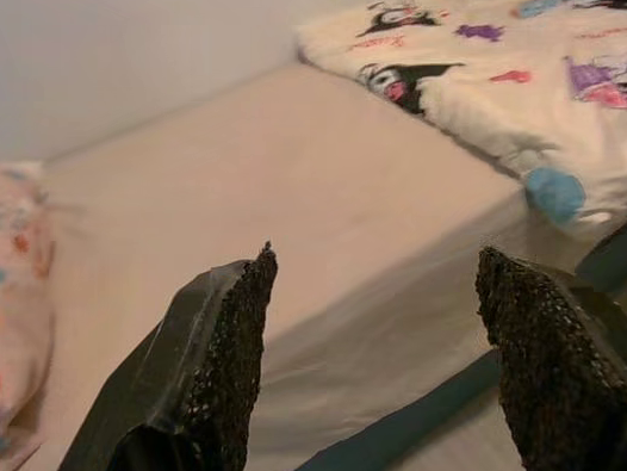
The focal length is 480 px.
Distance of the spot at <438, 249> from the lens? ~69.4 centimetres
Of the spot at <289, 338> and the spot at <478, 144>, which is a longer way from the camera? The spot at <478, 144>
what is distance between the spot at <478, 144> and the spot at <604, 384> ~78.2 centimetres
